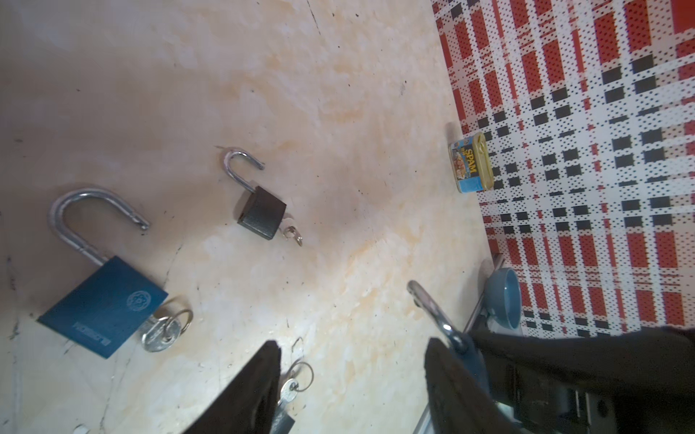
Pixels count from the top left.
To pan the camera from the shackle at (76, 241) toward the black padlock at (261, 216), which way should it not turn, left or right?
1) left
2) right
1
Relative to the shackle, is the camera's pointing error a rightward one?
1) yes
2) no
1
